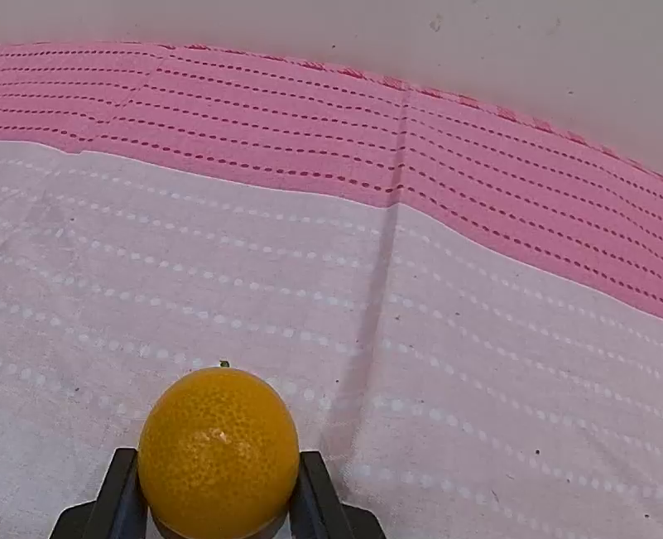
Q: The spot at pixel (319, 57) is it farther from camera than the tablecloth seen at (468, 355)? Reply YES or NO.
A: YES
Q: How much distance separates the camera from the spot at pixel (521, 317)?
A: 18.3 cm
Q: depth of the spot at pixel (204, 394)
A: 10.3 cm
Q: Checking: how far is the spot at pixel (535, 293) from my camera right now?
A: 19.6 cm
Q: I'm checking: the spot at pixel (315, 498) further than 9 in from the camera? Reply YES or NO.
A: NO
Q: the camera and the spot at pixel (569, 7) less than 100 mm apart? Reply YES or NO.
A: NO
